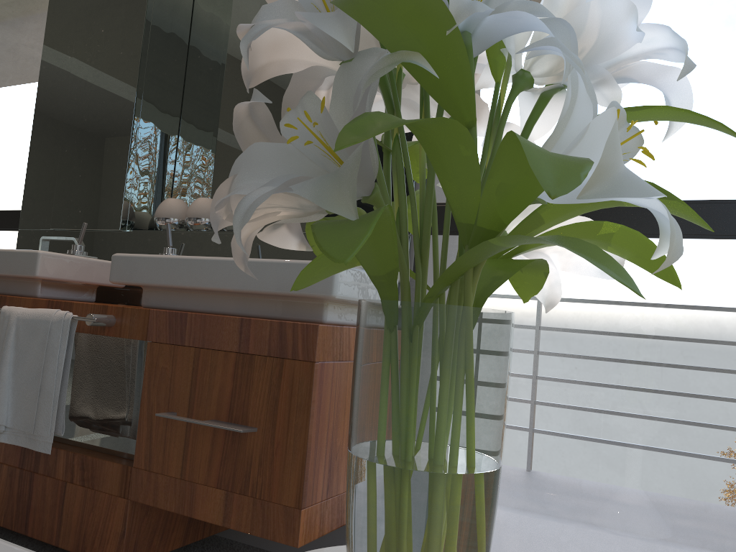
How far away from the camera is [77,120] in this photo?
2.55 meters

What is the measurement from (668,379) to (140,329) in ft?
10.3

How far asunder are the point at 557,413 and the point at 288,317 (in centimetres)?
269

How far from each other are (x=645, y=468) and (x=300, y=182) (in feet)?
12.0

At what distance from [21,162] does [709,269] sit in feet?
15.9

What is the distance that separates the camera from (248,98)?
8.08ft

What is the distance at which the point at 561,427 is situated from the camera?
3732 mm

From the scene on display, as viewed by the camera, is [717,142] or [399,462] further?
[717,142]

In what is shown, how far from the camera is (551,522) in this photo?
20.1ft

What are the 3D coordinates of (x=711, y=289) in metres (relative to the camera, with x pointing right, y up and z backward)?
(2.04, -0.12, -3.79)

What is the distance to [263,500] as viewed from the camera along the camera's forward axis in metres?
1.42

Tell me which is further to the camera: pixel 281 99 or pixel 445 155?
pixel 281 99

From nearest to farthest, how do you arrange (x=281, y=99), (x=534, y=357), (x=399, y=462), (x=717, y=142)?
(x=399, y=462), (x=281, y=99), (x=717, y=142), (x=534, y=357)

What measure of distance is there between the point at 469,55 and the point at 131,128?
216 cm

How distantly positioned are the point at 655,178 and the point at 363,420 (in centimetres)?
387

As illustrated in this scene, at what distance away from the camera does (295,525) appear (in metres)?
1.38

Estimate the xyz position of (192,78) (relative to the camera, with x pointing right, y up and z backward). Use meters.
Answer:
(-0.72, 0.78, -2.61)

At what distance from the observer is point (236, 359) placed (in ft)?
4.92

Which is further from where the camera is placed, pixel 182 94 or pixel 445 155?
pixel 182 94

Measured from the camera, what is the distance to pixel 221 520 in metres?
1.47

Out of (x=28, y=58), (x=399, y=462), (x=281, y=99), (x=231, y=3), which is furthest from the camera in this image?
(x=28, y=58)

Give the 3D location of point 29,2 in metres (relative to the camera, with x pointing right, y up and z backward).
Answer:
(-3.99, 3.15, -7.52)

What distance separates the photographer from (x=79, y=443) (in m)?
1.78
